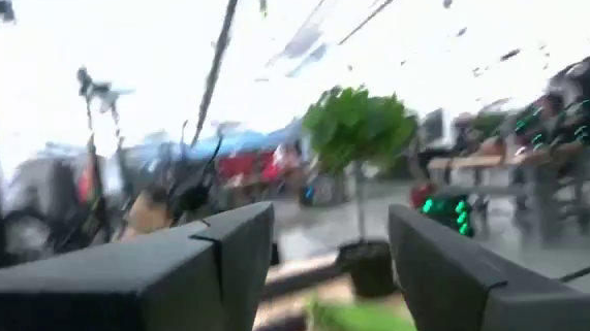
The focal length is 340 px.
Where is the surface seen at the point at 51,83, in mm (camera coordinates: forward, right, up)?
(3402, -2474, 839)

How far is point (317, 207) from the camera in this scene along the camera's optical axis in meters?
5.08

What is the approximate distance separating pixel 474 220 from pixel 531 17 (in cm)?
239.2

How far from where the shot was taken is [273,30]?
4.18 meters

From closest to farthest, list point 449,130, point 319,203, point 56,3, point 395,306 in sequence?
point 395,306
point 56,3
point 449,130
point 319,203

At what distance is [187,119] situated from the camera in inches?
159.36

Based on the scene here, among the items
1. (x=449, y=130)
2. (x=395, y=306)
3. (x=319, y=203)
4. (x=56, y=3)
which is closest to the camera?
(x=395, y=306)

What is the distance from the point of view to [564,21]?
3.50 m

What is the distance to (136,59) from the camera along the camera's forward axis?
375.9cm

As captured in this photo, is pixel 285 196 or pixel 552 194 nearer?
pixel 552 194

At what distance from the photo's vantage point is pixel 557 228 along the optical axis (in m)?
3.52

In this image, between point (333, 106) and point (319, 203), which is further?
point (319, 203)

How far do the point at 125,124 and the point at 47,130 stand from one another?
714 mm

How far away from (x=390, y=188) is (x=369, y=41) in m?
1.91

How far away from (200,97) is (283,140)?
3.899 feet

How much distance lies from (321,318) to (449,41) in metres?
4.28

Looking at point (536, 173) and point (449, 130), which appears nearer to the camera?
point (536, 173)

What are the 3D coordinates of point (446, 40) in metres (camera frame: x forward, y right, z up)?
(4.027, 1.849, 1.521)

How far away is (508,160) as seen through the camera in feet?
11.75

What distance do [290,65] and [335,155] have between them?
382.5 centimetres

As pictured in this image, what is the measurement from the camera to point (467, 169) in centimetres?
393.5

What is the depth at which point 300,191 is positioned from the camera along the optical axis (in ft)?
15.17

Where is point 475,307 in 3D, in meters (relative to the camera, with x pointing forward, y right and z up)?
(0.061, 0.033, -0.026)
